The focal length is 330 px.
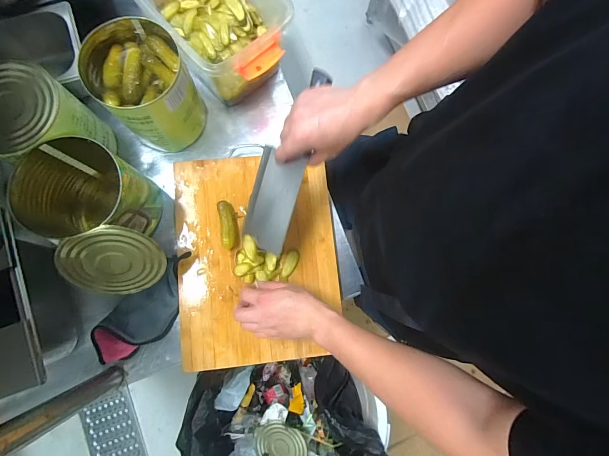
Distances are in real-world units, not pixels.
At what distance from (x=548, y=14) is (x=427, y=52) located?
0.511 ft

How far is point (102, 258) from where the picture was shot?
1.631 feet

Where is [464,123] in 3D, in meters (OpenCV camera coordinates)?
(0.159, -0.103, 0.324)

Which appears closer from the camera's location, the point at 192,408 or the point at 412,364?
the point at 412,364

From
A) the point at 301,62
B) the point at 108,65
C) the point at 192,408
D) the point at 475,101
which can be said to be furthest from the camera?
the point at 301,62

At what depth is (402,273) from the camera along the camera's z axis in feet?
1.348

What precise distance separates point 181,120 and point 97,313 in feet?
1.266

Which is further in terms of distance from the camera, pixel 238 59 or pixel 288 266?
pixel 288 266

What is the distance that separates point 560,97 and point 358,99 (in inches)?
9.23

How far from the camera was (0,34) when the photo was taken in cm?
56.9

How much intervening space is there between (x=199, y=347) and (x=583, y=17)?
64.4 centimetres

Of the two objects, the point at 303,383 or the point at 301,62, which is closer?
the point at 303,383

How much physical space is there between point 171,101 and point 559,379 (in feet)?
1.886

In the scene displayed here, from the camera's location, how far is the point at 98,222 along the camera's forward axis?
0.611 m

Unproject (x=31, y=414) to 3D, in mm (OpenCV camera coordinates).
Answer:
(-337, 231, 404)

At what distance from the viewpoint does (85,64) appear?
51.5 centimetres

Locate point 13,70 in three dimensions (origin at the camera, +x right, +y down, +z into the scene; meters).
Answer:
(-0.431, -0.233, 0.484)

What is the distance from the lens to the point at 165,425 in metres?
1.262

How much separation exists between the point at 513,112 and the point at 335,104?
0.221 meters

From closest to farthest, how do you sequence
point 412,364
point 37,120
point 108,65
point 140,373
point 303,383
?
point 412,364 → point 37,120 → point 108,65 → point 140,373 → point 303,383

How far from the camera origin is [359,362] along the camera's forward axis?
43.6 centimetres

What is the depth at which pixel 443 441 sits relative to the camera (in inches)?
13.59

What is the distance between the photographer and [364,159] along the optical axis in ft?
1.986
